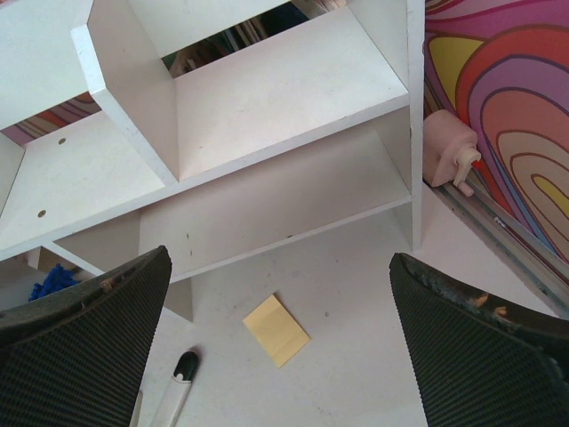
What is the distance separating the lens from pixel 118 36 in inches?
9.49

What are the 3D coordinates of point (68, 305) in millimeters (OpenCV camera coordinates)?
(-52, 21, 84)

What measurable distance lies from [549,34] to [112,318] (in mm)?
368

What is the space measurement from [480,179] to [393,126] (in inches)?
9.87

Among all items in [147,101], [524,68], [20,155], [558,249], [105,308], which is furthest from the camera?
[558,249]

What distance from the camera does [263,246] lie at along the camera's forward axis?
37.1 centimetres

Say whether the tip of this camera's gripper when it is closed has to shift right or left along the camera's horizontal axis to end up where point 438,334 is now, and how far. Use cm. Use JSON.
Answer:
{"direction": "right", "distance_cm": 4.8}

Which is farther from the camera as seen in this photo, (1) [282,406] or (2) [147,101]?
(1) [282,406]

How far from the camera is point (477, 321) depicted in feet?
0.278

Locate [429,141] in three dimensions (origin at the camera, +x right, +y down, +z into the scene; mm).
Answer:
(192, -99, 461)

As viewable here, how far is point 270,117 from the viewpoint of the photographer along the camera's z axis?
0.278 m

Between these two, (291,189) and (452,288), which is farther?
(291,189)

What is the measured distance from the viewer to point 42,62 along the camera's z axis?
311mm

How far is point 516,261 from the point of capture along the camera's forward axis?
1.385 ft

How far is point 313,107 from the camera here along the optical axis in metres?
0.270

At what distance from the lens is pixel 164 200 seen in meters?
0.451

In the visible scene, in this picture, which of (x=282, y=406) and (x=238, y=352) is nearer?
(x=282, y=406)

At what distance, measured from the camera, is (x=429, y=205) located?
473 mm

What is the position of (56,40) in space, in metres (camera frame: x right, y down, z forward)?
(-0.195, -0.151, 0.299)

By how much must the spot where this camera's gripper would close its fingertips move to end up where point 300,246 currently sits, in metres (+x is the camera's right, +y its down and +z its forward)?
(0.026, 0.024, 0.349)

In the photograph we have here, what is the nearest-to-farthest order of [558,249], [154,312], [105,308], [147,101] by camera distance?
1. [105,308]
2. [154,312]
3. [147,101]
4. [558,249]

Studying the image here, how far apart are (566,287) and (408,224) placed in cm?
18.6

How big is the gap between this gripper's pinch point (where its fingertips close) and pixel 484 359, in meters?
0.085

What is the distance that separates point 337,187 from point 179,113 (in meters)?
0.176

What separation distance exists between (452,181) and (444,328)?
43.9 centimetres

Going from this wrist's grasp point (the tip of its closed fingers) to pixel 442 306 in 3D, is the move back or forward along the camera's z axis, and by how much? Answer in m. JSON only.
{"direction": "back", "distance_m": 0.047}

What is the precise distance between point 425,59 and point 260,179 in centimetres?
27.1
